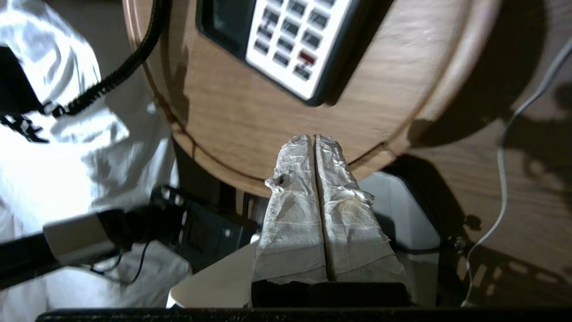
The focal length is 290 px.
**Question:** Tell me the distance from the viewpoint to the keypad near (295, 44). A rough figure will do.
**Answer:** 0.22 m

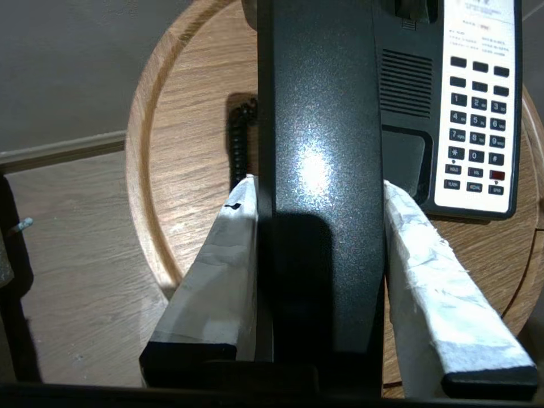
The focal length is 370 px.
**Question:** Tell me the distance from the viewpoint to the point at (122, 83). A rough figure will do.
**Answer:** 0.63 m

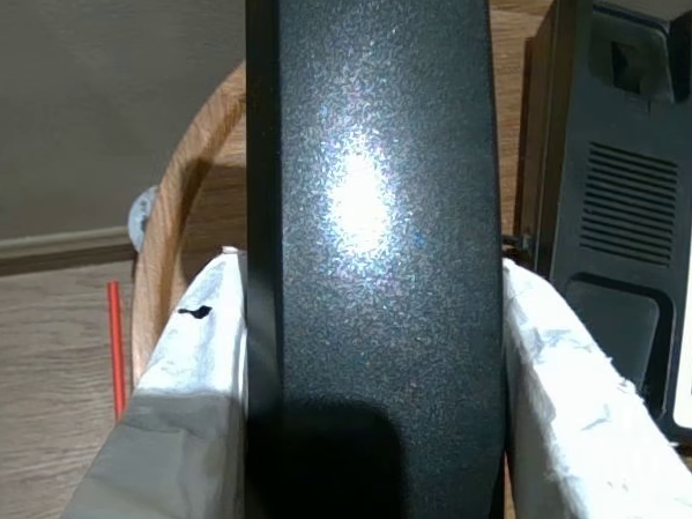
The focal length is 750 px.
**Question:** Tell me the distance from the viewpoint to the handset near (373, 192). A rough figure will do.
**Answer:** 0.10 m

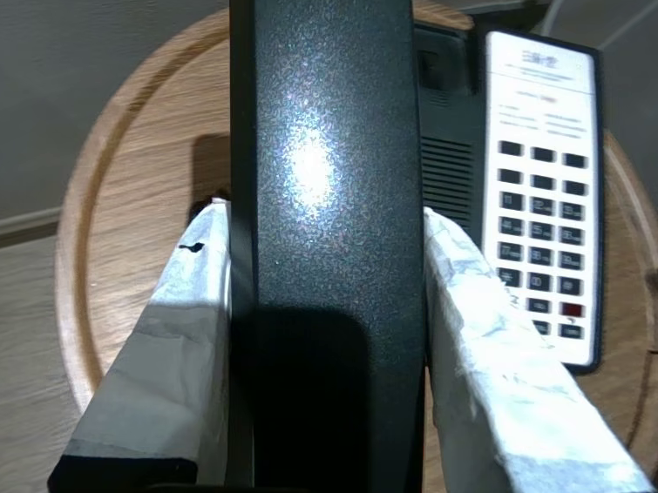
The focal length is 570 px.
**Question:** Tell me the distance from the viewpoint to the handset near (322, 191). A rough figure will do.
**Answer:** 0.09 m

